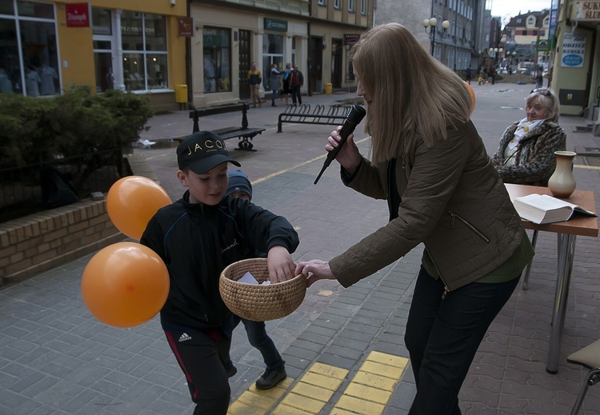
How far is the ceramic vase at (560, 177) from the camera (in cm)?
379.1
